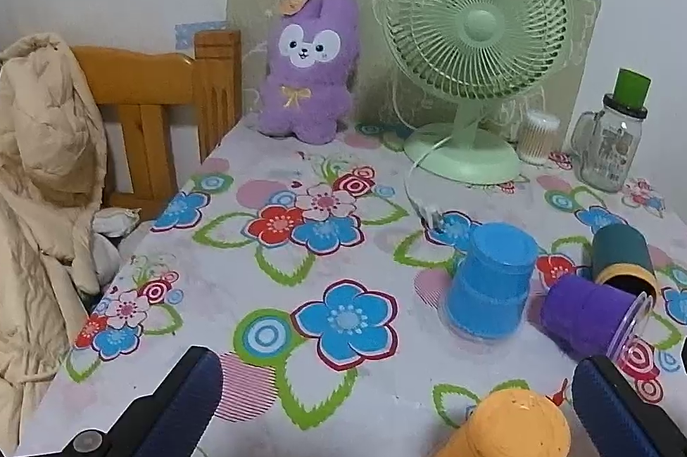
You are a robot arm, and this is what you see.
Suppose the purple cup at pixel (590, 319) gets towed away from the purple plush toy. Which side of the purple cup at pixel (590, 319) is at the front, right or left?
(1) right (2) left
(1) right

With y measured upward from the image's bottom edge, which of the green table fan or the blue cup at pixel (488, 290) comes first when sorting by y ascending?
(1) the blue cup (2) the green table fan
(1) the blue cup

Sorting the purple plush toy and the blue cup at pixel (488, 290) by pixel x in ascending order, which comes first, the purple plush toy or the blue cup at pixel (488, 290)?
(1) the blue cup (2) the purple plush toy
(2) the purple plush toy

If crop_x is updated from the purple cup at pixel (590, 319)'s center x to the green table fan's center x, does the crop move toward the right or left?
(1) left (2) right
(1) left

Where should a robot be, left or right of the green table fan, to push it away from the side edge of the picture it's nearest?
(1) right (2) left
(1) right

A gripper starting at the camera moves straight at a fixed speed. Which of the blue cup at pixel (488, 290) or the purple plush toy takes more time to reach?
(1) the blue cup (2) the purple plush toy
(2) the purple plush toy

